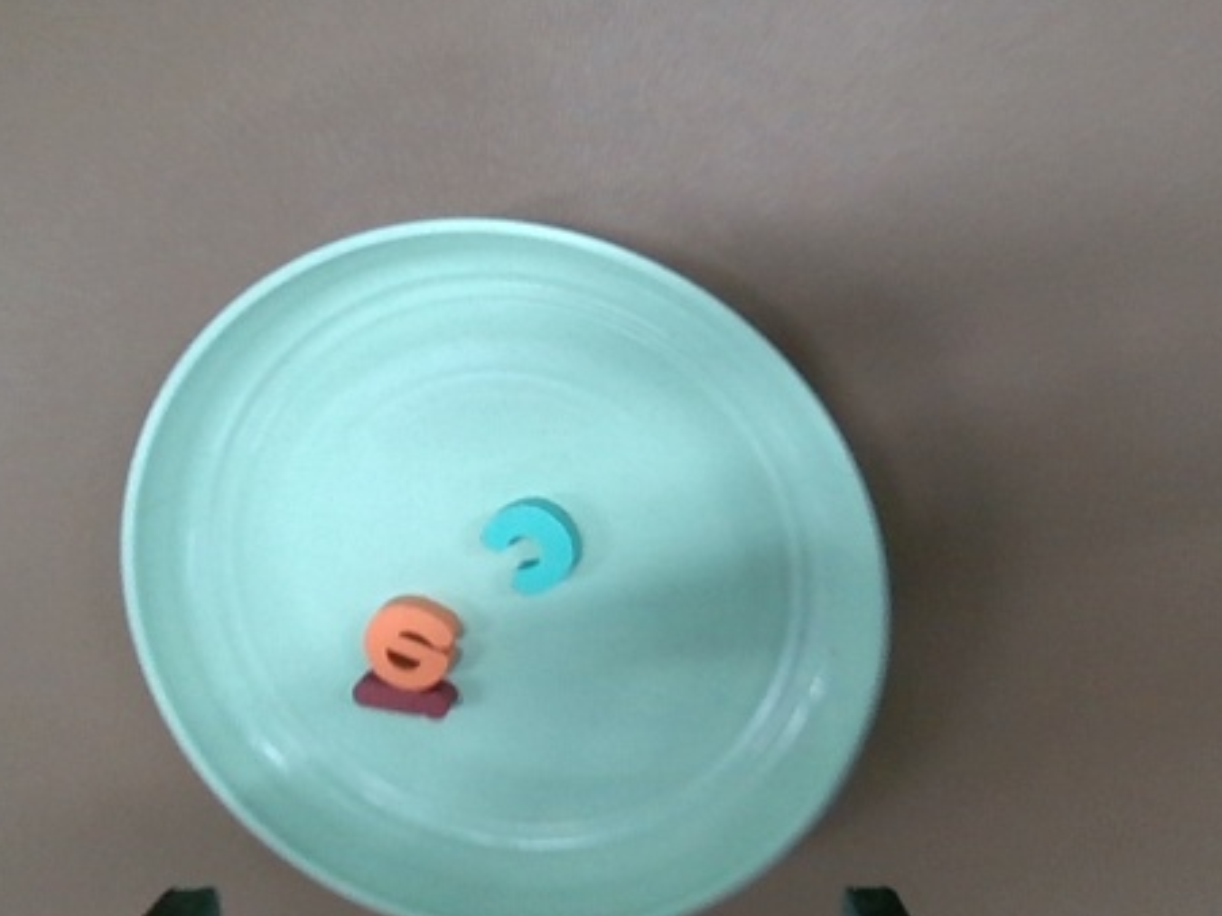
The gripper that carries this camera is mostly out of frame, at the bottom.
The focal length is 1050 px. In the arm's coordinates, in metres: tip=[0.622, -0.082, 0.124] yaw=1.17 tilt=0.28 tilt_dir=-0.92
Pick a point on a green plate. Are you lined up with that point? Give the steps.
Green plate: at (676, 394)
Where the gripper would land: (625, 599)
Gap right in the picture ~ 0.014 m
Gap up in the picture ~ 0.055 m
Picture right, in the arm's axes = (cos(yaw), sin(yaw)) = (cos(1.17), sin(1.17)) = (0.390, 0.921)
Picture up, in the arm's axes = (-sin(yaw), cos(yaw)) = (-0.921, 0.390)
Move = gap right * picture right + gap up * picture up = 0.014 * (0.390, 0.921) + 0.055 * (-0.921, 0.390) = (-0.045, 0.034) m
Target = tip + move = (0.622, -0.082) + (-0.045, 0.034) = (0.577, -0.048) m
Distance to move = sqrt((-0.045)**2 + 0.034**2) = 0.056 m
Lined up (within 0.02 m)? 0.056 >= 0.02, so no
